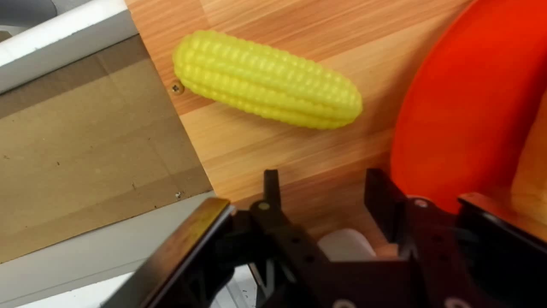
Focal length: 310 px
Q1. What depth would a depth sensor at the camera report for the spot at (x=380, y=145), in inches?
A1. approximately 6.9 inches

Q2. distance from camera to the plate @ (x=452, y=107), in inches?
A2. approximately 6.3 inches

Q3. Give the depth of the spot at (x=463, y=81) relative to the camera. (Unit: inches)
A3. approximately 6.1 inches

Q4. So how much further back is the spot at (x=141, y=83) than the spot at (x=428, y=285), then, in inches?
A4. approximately 7.2 inches

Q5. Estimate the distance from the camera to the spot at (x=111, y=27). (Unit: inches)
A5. approximately 7.5 inches

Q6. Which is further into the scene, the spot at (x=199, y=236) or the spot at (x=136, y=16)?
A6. the spot at (x=136, y=16)

